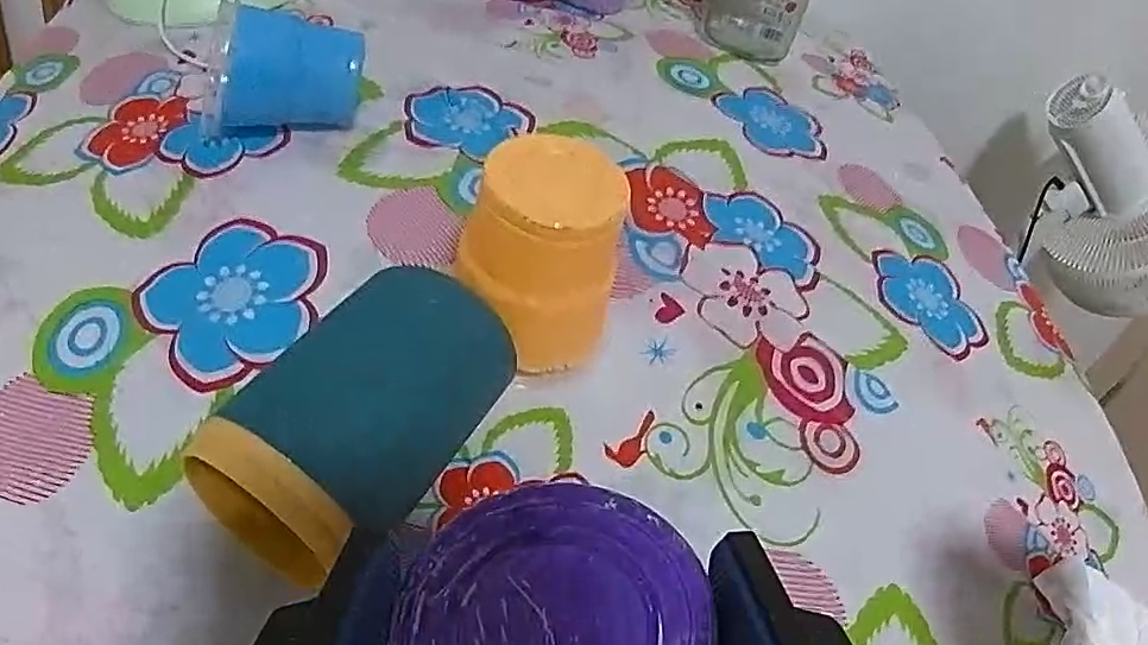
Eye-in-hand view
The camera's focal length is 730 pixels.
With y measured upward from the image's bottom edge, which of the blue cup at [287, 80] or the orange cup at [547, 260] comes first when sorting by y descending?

The blue cup

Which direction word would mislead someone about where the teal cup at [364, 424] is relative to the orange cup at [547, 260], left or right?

Right

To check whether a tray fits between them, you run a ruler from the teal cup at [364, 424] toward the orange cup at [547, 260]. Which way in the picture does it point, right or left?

Right

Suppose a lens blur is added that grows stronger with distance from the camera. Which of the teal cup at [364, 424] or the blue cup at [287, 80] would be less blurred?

The teal cup

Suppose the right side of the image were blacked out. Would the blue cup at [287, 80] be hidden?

No

